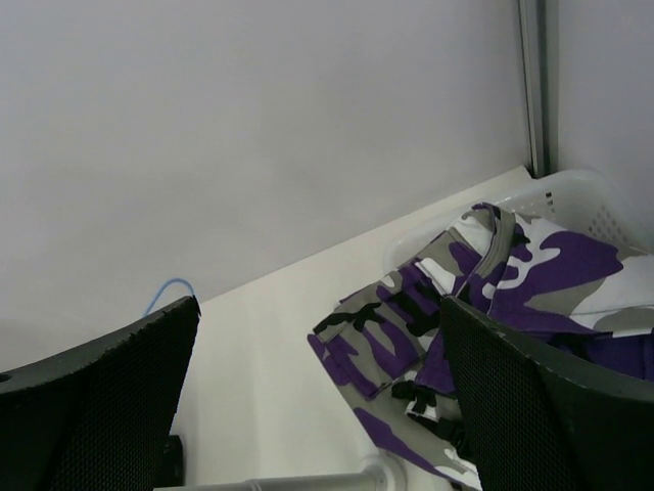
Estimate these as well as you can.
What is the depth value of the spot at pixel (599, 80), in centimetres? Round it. 36 centimetres
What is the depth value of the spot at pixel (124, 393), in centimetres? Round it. 9 centimetres
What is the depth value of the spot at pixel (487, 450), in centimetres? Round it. 11 centimetres
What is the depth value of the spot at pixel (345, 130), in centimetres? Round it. 49 centimetres
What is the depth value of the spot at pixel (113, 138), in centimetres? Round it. 44 centimetres
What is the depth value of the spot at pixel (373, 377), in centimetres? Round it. 39 centimetres
